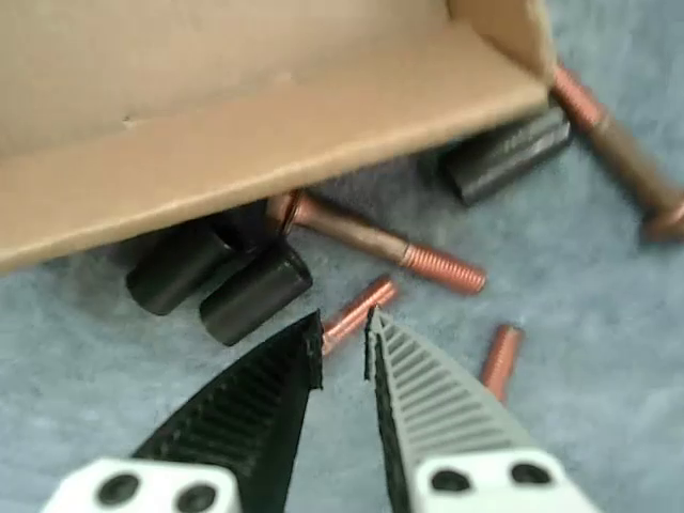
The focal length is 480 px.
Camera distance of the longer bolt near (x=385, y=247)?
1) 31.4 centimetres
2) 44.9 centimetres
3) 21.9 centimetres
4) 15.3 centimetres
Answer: 4
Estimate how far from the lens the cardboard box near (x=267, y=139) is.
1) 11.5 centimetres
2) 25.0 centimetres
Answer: 1
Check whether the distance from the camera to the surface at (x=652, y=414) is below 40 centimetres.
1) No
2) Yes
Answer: 2
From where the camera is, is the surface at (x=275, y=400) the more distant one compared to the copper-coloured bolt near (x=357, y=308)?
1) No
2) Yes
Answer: 1
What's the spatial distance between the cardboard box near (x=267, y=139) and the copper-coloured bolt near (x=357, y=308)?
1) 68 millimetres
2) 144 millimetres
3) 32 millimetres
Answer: 1
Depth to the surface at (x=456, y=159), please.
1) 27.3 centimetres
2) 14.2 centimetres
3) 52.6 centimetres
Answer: 2
